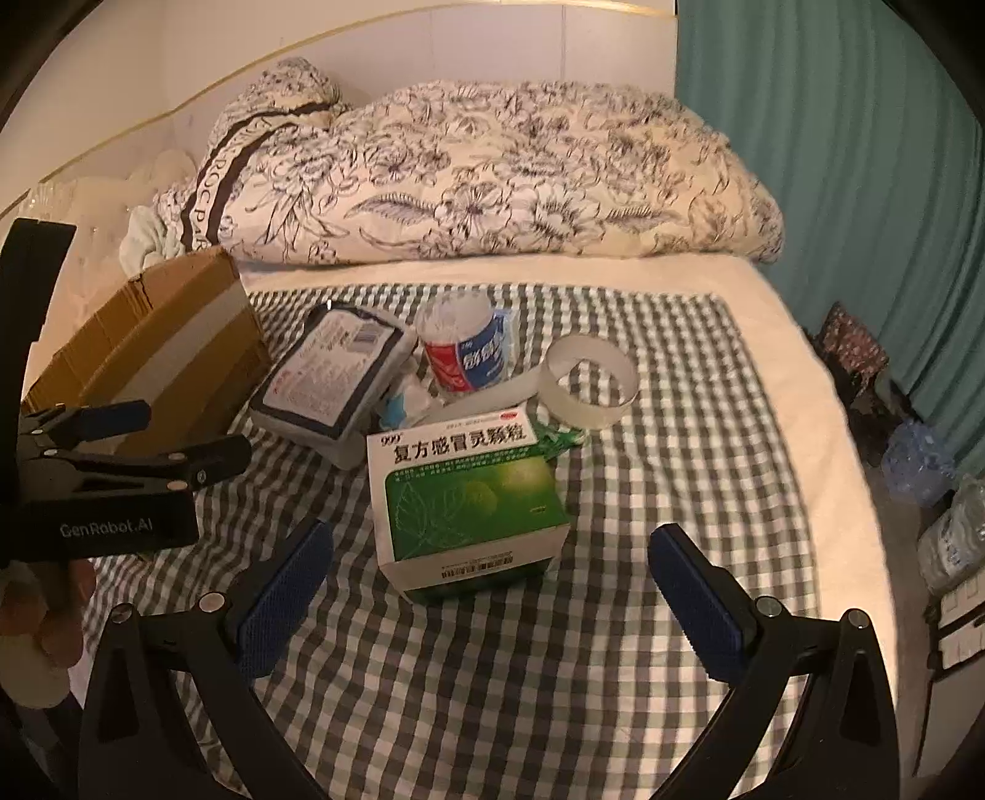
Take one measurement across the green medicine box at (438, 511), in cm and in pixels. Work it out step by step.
True span: about 8.8 cm
Edge pixels: (374, 524), (554, 488)
Span in the image = sqrt((554 - 374)^2 + (524 - 488)^2) = 184 px
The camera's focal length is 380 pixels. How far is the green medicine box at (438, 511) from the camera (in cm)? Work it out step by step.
Distance from the camera = focal length * true span / span in the image = 380 * 8.8 / 184 = 18.2 cm
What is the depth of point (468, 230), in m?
0.474
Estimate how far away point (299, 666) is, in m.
0.177
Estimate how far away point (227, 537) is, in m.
0.244
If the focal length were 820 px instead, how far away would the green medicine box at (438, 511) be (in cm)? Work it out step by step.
Distance from the camera = focal length * true span / span in the image = 820 * 8.8 / 184 = 39.2 cm
